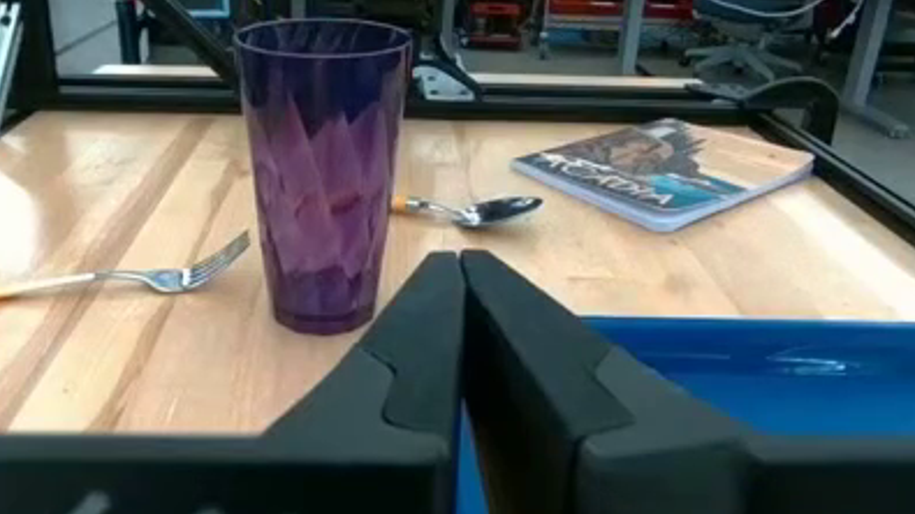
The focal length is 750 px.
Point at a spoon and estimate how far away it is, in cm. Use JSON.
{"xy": [499, 209], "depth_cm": 52.3}
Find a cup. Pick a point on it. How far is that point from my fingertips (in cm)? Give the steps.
Where the fingertips would meet: pixel (453, 279), depth ≈ 10.9 cm
Cup: pixel (323, 68), depth ≈ 34.1 cm
Ahead = object depth - fingertip depth = 34.1 - 10.9 = 23.2 cm
Right of the fingertips ≈ -3.7 cm
Down from the fingertips ≈ -5.6 cm
Total distance = √(ahead² + right² + down²) = √(23.2² + (-3.7)² + (-5.6)²) = 24.2 cm
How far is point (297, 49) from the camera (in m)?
0.395
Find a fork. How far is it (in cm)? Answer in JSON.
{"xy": [184, 278], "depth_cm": 44.8}
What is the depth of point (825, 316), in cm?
42.9
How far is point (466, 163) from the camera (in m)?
0.638
